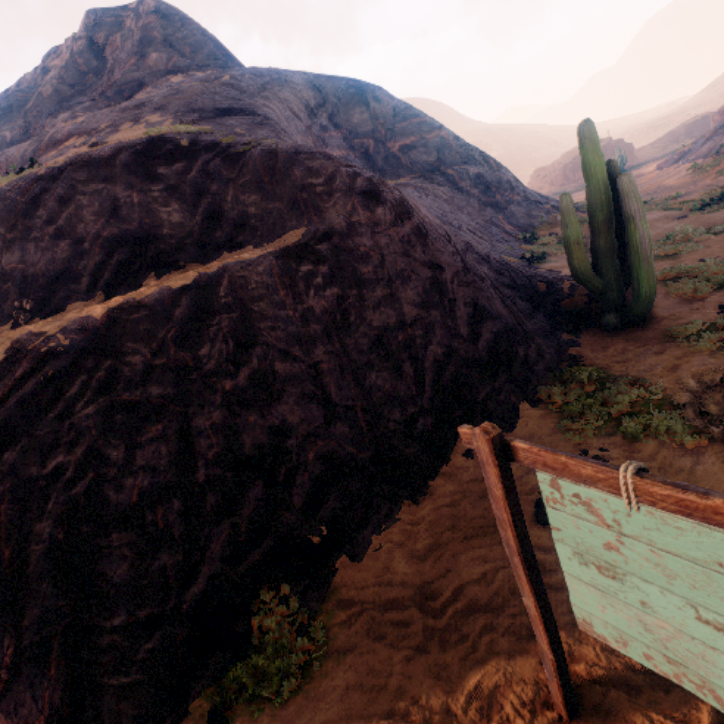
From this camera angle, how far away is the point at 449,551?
5189 mm

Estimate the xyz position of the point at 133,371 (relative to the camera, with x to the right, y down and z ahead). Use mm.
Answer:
(-2859, 110, 5694)

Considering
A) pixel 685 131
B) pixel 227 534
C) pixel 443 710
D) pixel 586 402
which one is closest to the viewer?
pixel 443 710

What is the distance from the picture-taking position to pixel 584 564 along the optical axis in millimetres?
2801

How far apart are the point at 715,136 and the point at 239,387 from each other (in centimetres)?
3922

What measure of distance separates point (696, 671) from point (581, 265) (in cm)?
822

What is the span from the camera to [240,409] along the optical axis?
19.8 ft

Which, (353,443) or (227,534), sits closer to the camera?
(227,534)

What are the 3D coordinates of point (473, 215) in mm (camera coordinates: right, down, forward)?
(5023, -6763, 21773)

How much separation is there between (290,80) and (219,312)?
67.5 ft

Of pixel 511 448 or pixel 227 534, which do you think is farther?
pixel 227 534

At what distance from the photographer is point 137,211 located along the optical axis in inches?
339

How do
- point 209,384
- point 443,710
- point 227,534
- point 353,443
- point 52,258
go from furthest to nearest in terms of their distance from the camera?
point 52,258, point 353,443, point 209,384, point 227,534, point 443,710

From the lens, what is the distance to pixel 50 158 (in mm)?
13832

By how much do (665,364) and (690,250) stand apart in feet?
28.4

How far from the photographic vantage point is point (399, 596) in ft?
15.7

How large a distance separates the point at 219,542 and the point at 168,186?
7.00 meters

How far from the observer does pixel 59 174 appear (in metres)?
8.94

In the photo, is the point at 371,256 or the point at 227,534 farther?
the point at 371,256

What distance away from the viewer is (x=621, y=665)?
12.2 feet

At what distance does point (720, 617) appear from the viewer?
223cm

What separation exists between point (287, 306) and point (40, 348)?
130 inches

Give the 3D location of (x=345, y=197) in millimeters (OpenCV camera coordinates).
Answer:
(-341, -3075, 8689)
